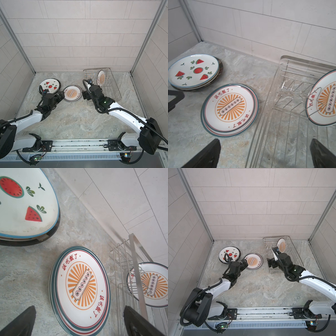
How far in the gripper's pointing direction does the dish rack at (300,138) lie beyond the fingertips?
About 5.9 inches

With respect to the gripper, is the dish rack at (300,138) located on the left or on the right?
Right

